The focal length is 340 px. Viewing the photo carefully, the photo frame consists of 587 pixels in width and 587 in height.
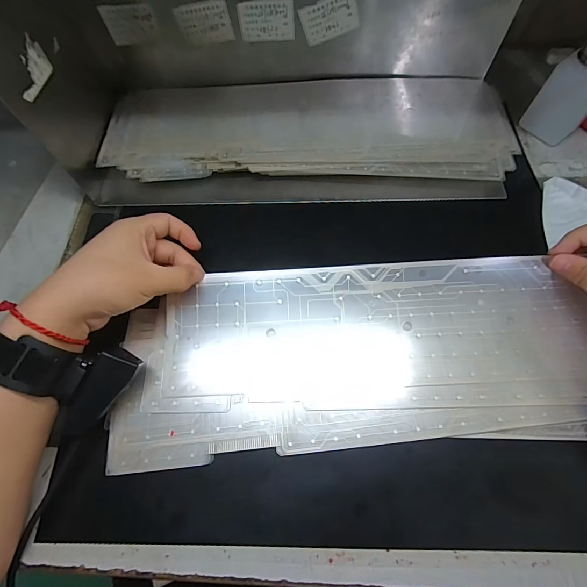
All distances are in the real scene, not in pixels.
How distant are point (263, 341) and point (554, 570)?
0.274 metres

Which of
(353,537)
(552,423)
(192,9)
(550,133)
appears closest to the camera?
(353,537)

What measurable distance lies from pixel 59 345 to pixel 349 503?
250mm

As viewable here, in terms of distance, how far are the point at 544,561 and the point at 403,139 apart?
39.3 cm

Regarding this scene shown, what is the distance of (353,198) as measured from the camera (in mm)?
390

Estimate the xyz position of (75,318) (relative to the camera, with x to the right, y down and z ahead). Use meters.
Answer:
(-0.166, 0.019, 0.257)

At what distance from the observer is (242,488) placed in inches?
10.60

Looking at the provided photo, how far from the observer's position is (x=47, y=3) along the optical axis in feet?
1.076

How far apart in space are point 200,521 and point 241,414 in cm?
8.3

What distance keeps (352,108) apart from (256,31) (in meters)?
0.138

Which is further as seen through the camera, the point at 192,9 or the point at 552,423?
the point at 192,9

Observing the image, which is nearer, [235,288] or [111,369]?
[111,369]

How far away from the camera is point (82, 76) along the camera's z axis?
1.238 feet

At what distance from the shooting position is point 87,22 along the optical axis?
0.370 metres

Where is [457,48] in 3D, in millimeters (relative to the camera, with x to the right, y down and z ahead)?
(191, -287, 394)

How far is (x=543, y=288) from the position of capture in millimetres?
311

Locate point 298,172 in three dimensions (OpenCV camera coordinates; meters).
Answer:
(0.006, -0.137, 0.381)

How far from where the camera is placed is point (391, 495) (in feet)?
0.852

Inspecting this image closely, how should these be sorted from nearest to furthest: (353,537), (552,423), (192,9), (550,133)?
(353,537), (552,423), (192,9), (550,133)

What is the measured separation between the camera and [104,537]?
0.850 ft

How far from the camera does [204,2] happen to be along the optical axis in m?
0.358

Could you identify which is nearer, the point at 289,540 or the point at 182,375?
the point at 289,540

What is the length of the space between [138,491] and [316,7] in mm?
495
